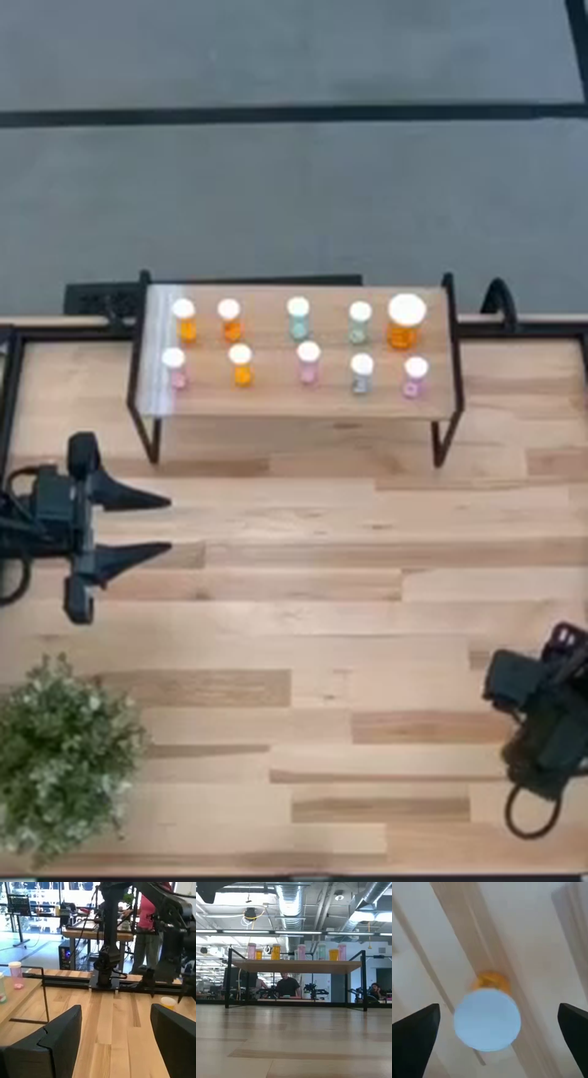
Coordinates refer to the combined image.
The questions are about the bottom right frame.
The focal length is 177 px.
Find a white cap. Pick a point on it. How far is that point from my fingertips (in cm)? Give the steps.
Where the fingertips would meet: at (501, 1011), depth ~ 10.9 cm
White cap: at (488, 1019), depth ~ 12.1 cm
Ahead = object depth - fingertip depth = 12.1 - 10.9 = 1.2 cm
Right of the fingertips ~ -0.8 cm
Down from the fingertips ~ 0.8 cm
Distance = sqrt(ahead**2 + right**2 + down**2) = sqrt(1.2**2 + (-0.8)**2 + 0.8**2) = 1.6 cm
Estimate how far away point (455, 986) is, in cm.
18.5
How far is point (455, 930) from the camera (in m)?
0.167
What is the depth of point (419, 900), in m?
0.162
